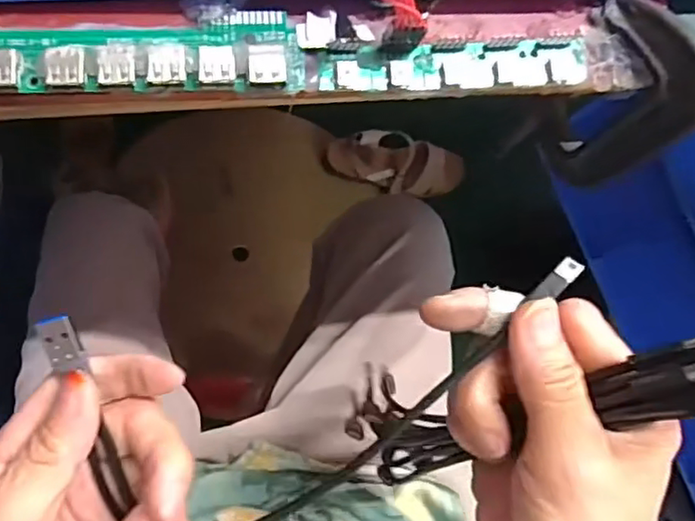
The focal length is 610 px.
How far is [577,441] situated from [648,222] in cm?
46.9

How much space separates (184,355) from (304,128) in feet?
1.302

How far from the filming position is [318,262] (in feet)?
2.077

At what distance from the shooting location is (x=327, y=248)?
2.057 feet

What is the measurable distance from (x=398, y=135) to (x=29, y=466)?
83.3cm

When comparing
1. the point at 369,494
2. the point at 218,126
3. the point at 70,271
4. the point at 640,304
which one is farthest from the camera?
the point at 218,126

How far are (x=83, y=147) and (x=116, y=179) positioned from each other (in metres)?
0.079

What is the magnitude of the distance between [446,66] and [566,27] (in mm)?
53

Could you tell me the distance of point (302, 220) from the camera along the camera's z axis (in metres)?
0.960

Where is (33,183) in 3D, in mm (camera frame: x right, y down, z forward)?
(-451, -110, 803)

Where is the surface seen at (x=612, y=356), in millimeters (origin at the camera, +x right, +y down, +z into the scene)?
(85, 31, 222)

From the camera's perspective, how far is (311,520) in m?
0.394

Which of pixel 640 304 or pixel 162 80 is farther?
pixel 640 304

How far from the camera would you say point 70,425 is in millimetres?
187

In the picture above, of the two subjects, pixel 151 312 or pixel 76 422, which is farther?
pixel 151 312

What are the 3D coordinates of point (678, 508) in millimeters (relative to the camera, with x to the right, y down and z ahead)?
(339, 259, 736)

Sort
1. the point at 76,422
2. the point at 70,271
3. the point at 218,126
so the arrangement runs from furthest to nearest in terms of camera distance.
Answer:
the point at 218,126
the point at 70,271
the point at 76,422

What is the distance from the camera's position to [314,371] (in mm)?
499

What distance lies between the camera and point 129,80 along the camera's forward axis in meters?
0.202

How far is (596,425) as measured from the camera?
0.714ft

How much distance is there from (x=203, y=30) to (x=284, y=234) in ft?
2.440

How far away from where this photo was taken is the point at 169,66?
0.673ft

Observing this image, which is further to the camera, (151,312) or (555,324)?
(151,312)
